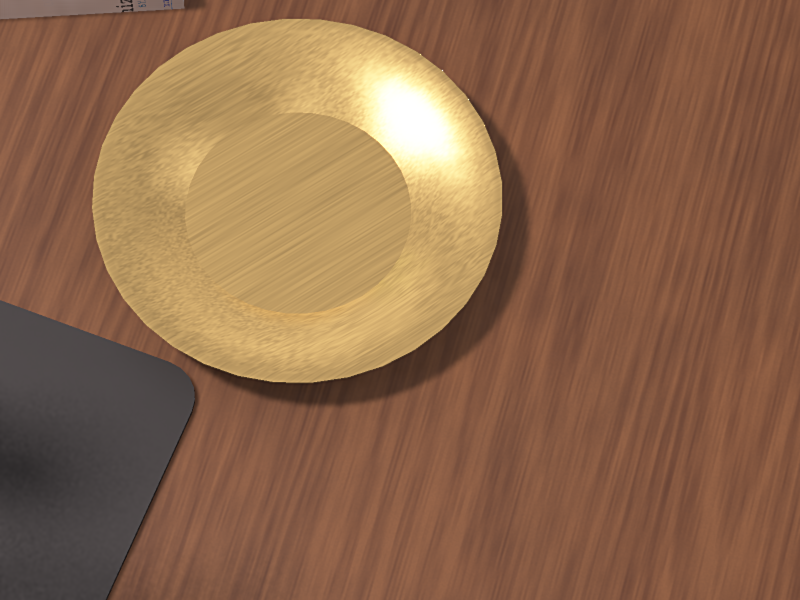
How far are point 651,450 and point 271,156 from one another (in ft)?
0.564

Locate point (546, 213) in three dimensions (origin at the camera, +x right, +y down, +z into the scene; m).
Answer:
(0.052, -0.031, 0.968)

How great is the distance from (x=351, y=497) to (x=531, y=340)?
3.37 inches

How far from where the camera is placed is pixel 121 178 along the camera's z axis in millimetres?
955

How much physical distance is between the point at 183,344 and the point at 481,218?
0.372 feet

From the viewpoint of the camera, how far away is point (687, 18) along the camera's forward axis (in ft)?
3.293

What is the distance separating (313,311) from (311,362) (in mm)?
26

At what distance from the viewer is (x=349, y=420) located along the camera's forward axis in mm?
933

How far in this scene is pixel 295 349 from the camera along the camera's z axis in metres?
0.930

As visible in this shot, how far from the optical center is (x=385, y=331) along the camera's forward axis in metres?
0.933

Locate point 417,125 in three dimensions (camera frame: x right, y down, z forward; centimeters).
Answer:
(0.6, -6.2, 97.0)

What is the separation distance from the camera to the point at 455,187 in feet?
3.145

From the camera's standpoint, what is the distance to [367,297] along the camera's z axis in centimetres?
94.7

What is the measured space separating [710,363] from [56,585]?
237mm

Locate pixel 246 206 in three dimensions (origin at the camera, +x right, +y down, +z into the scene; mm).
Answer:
(-54, -33, 963)

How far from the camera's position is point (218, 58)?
97.6 centimetres

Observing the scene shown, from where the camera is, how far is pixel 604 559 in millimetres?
913

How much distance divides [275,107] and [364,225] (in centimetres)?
5.7
